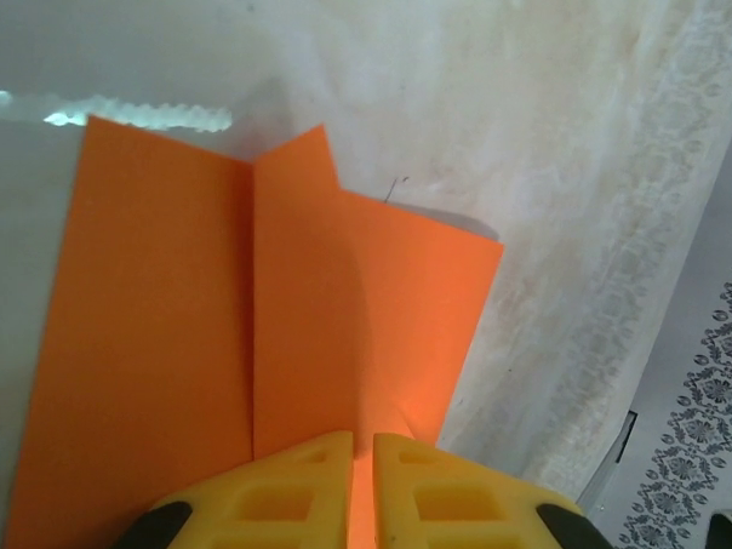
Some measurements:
Say the depth of the surface at [539, 165]. In cm, please.
Answer: 12.6cm
Work out how far the surface at [425, 291] is from the camera's viewpoint. In cm, please.
Answer: 10.0cm
Does the surface at [621, 355] appear closer to the camera than the surface at [358, 315] in this picture?
Answer: No
Would you say the surface at [482, 47] lies more than 3.8cm from where the camera is?
Answer: Yes
How much farther into the scene does the surface at [594, 72] lie than the surface at [324, 378]? In cm, please.
Answer: 5.3cm
I want to know how far the surface at [621, 355] is from the surface at [324, 378]. In cm, please.
Answer: 33.9cm
